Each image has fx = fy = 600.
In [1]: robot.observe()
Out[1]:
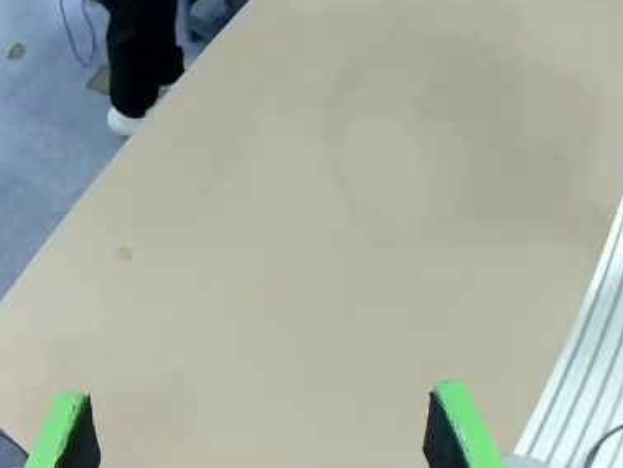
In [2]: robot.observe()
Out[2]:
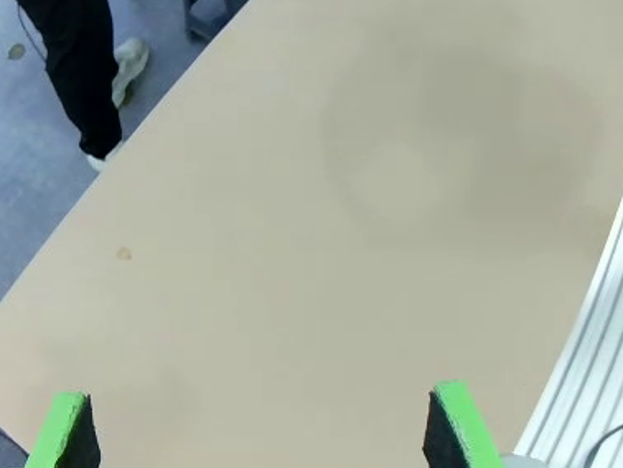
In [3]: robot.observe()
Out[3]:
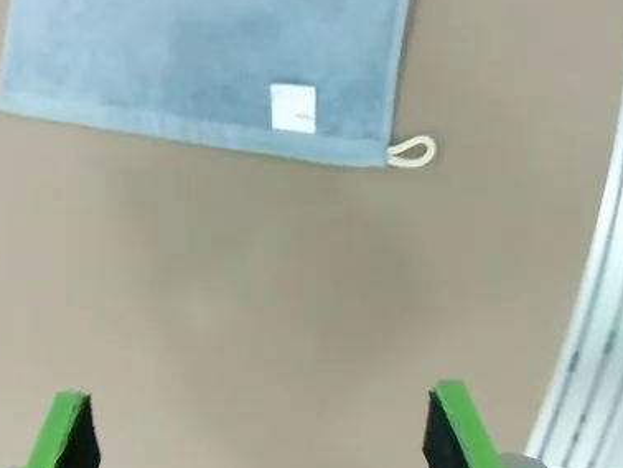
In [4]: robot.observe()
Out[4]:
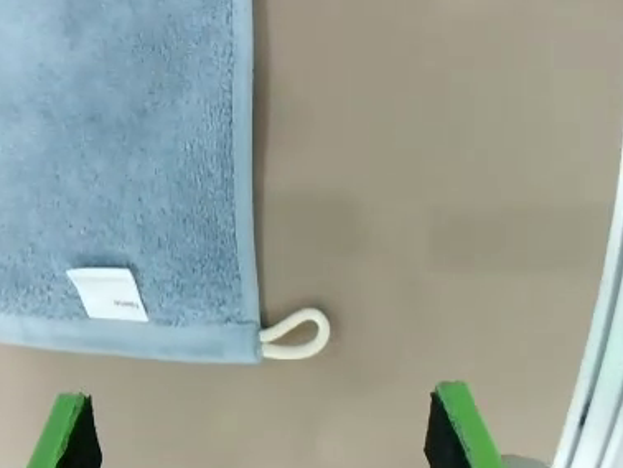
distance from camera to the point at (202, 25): 22.6 cm.
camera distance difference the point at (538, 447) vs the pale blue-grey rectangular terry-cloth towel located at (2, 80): 3.8 cm.
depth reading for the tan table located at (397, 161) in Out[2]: 73.0 cm.
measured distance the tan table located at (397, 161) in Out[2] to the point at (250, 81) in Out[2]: 22.9 cm.
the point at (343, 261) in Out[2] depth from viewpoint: 67.9 cm.
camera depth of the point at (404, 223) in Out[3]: 40.9 cm.
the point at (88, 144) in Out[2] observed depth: 164.3 cm.
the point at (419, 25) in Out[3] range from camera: 38.4 cm.
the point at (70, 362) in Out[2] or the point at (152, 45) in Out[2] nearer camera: The point at (70, 362) in Out[2].
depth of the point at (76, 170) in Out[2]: 178.3 cm.
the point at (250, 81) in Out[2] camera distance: 79.0 cm.
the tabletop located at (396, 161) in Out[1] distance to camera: 73.0 cm.
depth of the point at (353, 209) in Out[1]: 70.6 cm.
